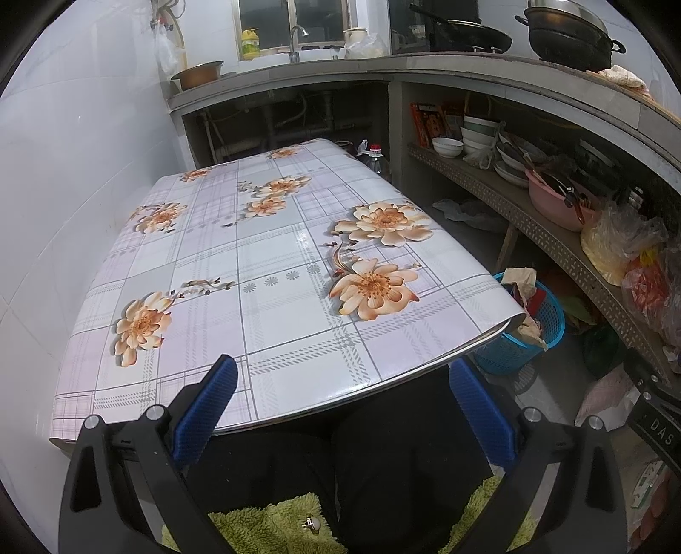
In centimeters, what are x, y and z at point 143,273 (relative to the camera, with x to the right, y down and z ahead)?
(-29.1, -2.0, 30.6)

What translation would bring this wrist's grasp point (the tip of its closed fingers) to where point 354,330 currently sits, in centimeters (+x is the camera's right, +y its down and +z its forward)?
(1.2, 0.2, 9.0)

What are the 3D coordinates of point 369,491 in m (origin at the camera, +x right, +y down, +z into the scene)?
(0.022, 0.153, 0.153)

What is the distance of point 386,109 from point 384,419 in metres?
1.622

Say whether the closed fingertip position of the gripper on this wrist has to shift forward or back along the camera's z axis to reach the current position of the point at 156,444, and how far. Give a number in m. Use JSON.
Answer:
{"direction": "back", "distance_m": 0.083}

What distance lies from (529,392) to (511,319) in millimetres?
576

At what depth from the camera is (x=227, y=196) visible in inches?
18.00

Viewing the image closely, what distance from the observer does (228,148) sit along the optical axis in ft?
4.422

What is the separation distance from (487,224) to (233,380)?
4.017ft

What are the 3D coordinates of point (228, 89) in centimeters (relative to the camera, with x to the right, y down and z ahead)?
(-47.6, -84.2, 80.3)

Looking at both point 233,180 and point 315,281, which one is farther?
point 233,180

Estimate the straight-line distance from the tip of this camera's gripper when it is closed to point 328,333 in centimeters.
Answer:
9.1

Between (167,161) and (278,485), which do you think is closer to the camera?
(278,485)

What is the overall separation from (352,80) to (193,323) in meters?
1.233

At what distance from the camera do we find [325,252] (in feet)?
0.986

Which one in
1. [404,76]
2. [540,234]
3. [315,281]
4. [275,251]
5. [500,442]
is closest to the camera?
[500,442]

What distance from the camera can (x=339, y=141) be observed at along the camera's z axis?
1.272 meters

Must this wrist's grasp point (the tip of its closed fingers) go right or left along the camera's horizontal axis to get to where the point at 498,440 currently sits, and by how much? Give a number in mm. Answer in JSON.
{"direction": "right", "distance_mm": 47}

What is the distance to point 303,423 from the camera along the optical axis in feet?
0.639

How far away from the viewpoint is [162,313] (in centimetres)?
25.0

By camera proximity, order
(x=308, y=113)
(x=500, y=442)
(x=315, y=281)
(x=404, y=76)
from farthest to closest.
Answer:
(x=308, y=113) → (x=404, y=76) → (x=315, y=281) → (x=500, y=442)

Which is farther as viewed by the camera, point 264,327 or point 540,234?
point 540,234

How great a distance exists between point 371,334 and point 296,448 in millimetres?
114

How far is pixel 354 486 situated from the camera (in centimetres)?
16.0

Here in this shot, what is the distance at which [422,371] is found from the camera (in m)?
0.192

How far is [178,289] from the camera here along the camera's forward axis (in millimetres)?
275

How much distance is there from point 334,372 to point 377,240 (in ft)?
0.573
